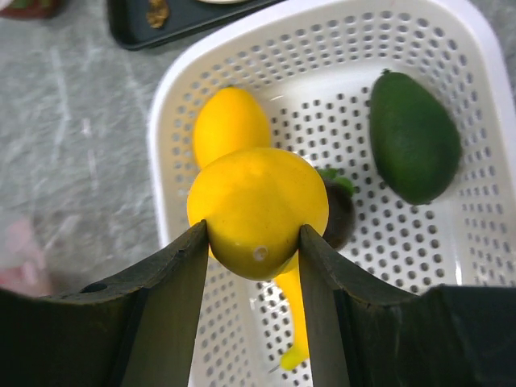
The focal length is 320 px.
### How wide is the dark green fruit at 414,137 from the gripper's point of view?
Options: 3.2 in | 2.2 in
3.2 in

### The basket — depth?
Options: 10.3 in | 6.5 in
10.3 in

### Using depth, how far is the dark green fruit at 414,137 from the basket at 310,58?
Options: 4.3 in | 2.4 in
4.3 in

